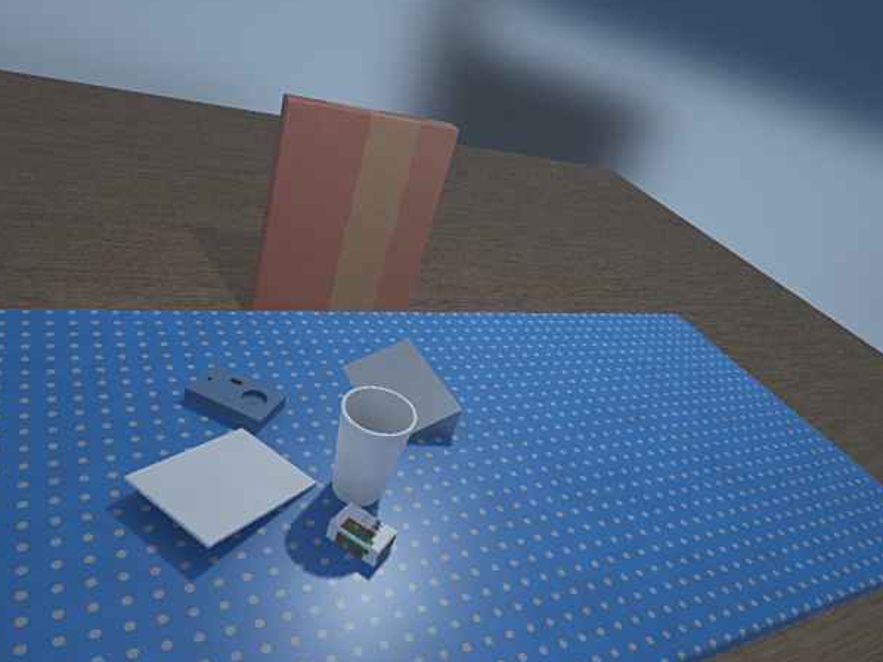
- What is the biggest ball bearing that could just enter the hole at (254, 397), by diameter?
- About 0.03 metres
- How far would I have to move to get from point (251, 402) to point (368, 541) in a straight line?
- About 0.24 metres
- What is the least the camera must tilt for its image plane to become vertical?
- About 29 deg
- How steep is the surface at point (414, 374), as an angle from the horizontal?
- About 24 deg
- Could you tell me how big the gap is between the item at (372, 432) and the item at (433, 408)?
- About 0.06 metres
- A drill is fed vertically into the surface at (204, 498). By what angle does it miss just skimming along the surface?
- About 82 deg
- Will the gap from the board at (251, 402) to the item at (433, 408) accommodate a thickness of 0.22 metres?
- No
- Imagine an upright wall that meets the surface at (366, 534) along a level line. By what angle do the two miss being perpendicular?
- About 1 deg
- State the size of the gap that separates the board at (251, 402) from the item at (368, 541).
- About 0.15 metres
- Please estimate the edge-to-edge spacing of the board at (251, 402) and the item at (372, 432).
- About 0.10 metres
